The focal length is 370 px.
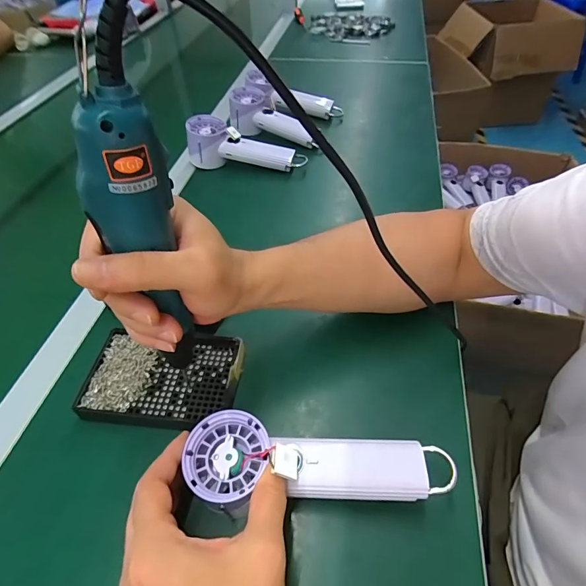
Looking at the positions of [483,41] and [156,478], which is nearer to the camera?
[156,478]

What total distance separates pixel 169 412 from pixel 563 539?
13.53 inches

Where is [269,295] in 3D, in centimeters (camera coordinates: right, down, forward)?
(-1.8, 0.2, 28.5)

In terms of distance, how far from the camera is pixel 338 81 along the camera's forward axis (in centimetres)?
101.4

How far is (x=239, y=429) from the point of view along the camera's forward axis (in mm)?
287

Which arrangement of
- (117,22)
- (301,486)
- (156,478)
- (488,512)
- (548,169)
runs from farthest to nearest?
1. (548,169)
2. (488,512)
3. (301,486)
4. (156,478)
5. (117,22)

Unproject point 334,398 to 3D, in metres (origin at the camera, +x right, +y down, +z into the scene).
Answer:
(0.040, 0.101, 0.352)

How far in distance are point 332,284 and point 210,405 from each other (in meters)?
0.156

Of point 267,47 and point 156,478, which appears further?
point 267,47

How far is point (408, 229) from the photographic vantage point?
352 millimetres

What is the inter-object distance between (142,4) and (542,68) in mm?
2078

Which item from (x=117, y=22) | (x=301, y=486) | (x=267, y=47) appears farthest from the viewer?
(x=267, y=47)

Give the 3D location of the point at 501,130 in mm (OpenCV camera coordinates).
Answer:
(1332, -1041, 2353)

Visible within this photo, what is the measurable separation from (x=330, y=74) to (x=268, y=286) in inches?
36.43

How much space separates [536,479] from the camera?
1.140 feet

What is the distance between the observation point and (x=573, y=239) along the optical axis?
0.254 meters

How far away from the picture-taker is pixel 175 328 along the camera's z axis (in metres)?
0.240

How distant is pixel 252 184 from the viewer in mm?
608

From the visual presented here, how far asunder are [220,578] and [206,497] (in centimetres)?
5.9

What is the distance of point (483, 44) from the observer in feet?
6.322

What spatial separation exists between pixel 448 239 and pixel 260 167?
0.359 meters

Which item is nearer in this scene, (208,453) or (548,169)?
(208,453)

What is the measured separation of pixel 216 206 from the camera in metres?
0.645
